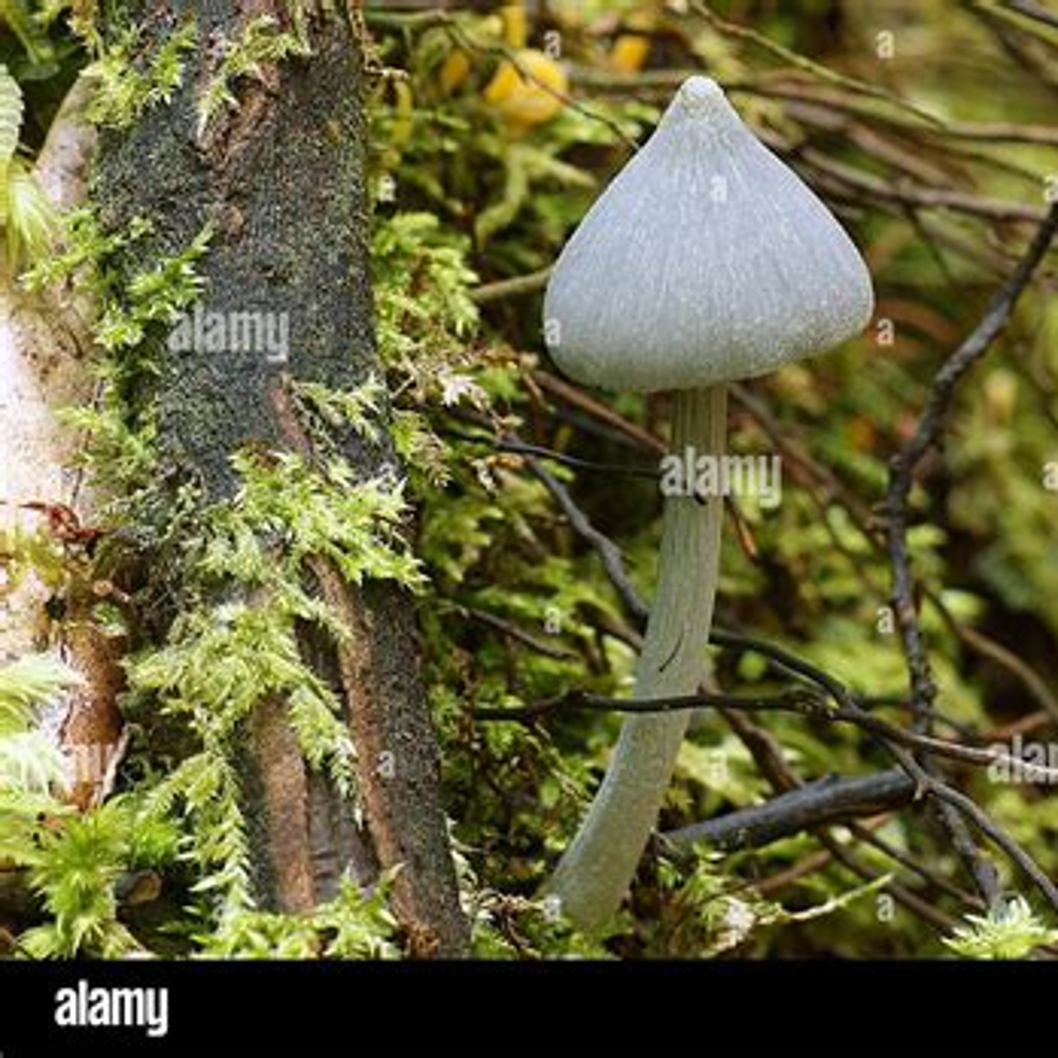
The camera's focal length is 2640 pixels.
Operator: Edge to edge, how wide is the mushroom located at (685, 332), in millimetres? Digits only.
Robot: 27
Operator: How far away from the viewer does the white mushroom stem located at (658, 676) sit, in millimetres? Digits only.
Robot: 251
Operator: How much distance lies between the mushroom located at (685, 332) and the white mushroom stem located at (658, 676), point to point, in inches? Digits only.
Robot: 1.5
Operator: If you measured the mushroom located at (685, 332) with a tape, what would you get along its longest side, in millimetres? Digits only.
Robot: 76
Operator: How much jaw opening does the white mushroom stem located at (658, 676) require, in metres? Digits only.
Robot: 0.005
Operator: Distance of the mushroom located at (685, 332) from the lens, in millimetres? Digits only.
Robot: 228
